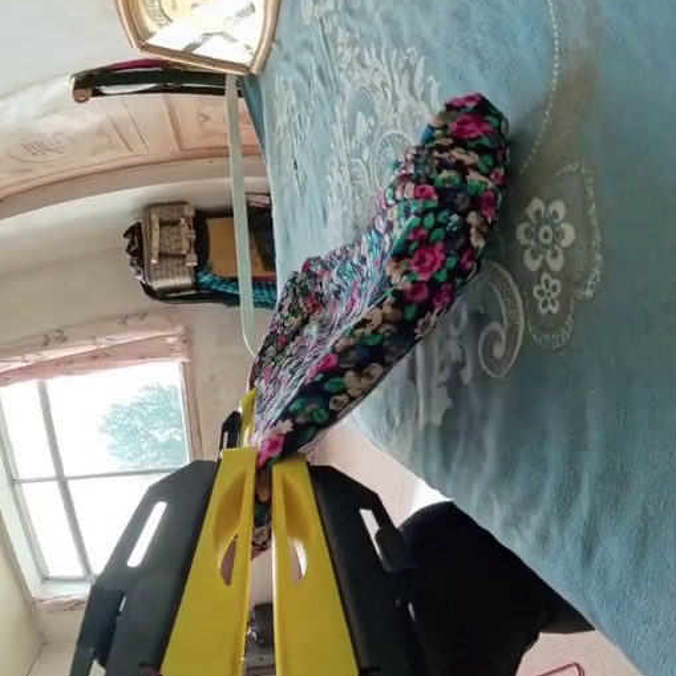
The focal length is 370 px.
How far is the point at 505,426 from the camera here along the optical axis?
0.214 m

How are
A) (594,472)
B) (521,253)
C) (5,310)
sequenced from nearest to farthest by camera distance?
(594,472) < (521,253) < (5,310)

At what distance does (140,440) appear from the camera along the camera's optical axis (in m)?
3.006

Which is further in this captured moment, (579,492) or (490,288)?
(490,288)

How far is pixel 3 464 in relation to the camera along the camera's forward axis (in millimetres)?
2611

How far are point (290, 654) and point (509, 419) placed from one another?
19.6 cm

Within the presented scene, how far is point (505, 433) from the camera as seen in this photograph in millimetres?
213

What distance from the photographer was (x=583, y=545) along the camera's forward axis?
0.464 ft

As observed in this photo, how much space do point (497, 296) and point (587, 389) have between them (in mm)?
85

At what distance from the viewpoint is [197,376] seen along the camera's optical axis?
9.554 feet

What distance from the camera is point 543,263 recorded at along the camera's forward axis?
0.193m

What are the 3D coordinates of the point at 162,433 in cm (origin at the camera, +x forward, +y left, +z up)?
(304.7, 157.0, -79.9)

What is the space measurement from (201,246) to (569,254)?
91.01 inches

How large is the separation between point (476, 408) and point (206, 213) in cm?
238.7

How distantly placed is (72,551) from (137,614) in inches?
174.78

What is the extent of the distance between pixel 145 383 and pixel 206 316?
2.696 ft

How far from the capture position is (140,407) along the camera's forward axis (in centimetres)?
297.5

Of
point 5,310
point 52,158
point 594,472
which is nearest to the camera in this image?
point 594,472

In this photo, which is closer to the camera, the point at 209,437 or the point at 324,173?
the point at 324,173

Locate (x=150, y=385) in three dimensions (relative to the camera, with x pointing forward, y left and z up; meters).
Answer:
(2.979, 1.606, -0.347)

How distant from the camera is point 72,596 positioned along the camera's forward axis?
8.217 ft

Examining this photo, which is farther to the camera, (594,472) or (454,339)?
(454,339)

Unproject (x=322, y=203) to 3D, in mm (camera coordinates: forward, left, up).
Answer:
(598, 19, 213)
